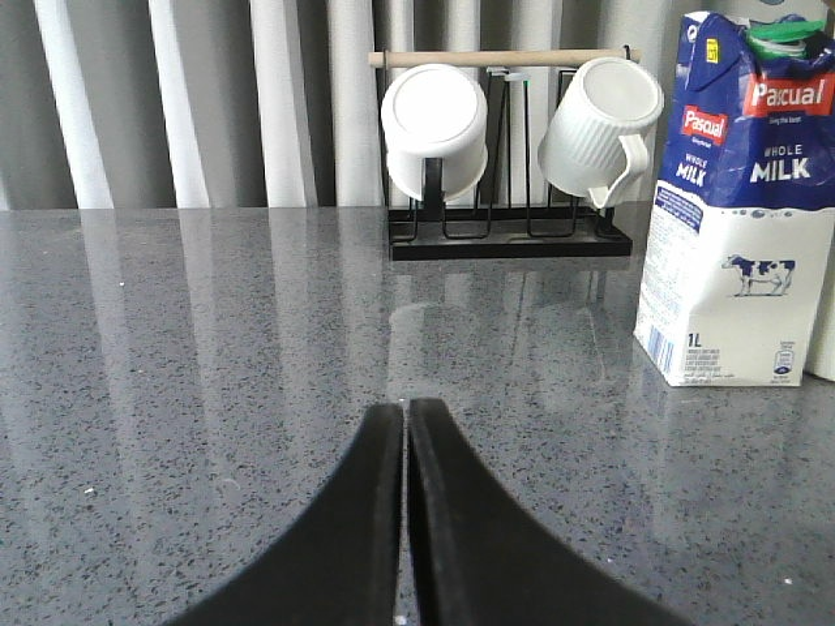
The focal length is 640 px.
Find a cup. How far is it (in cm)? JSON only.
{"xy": [592, 149], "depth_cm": 53.2}
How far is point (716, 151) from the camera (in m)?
0.34
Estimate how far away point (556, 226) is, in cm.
66.8
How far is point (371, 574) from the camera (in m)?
0.07
